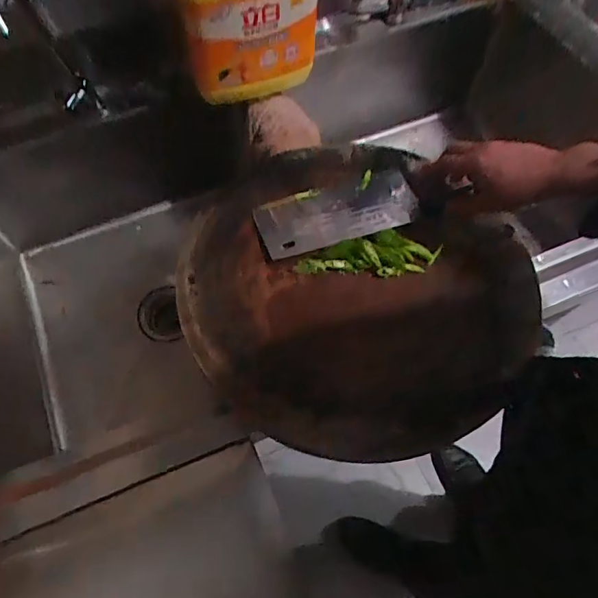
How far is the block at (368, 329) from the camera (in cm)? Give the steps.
Endpoints: (175, 298), (540, 298)
True span ≈ 44.3 cm
Span in the image = 540 − 175 = 365 px
Focal length ≈ 480 px
Distance = focal length × true span ÷ span in the image = 480 × 44.3 ÷ 365 = 58.3 cm
